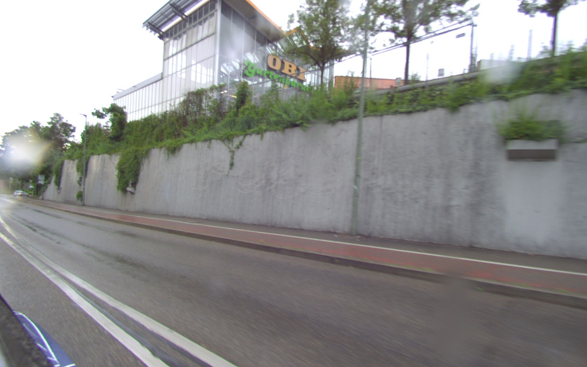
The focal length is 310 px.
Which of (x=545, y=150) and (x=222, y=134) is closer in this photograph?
(x=545, y=150)

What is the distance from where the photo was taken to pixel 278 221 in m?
11.2

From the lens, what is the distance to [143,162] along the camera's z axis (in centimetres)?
1996

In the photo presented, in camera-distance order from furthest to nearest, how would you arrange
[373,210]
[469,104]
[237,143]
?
[237,143] > [373,210] > [469,104]

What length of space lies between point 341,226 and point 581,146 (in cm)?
562

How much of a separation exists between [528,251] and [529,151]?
1.97 meters

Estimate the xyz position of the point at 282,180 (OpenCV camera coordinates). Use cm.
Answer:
(-40, -11, 1132)

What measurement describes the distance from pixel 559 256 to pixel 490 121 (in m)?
3.00

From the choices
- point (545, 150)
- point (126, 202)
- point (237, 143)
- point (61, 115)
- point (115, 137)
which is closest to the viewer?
point (545, 150)

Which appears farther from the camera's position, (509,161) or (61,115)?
(61,115)

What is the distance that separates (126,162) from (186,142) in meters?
7.28

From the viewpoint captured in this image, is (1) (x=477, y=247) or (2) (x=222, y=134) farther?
(2) (x=222, y=134)

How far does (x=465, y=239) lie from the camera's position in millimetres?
7112

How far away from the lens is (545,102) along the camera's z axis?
6495mm

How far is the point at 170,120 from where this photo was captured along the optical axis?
20.4 m

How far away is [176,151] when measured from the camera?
667 inches

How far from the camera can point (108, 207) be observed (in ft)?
78.3

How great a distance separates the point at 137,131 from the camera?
23514 mm

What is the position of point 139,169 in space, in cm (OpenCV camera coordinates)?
(-994, -87, 2025)

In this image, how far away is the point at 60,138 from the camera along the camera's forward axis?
45.2 m

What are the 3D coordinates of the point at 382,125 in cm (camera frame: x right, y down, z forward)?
(251, -160, 885)

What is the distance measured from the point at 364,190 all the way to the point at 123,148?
2383cm

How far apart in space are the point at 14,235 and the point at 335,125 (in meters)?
11.9
